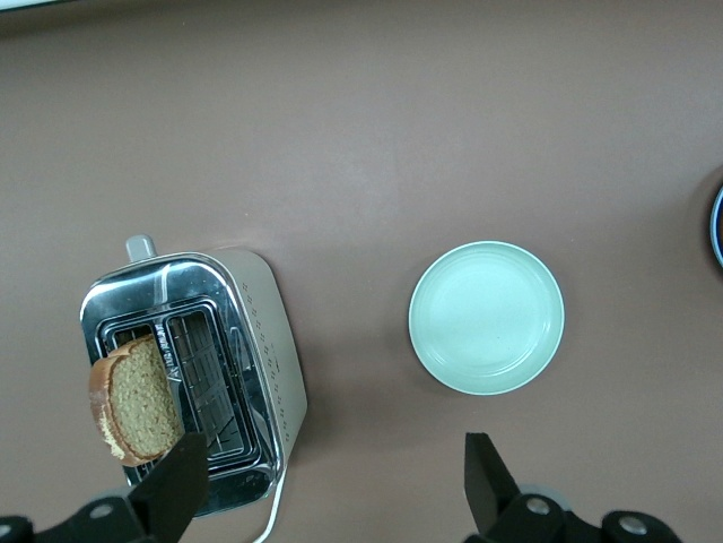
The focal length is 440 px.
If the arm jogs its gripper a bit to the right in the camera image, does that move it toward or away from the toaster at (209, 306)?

Away from.

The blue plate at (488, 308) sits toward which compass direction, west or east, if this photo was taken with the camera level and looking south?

West.

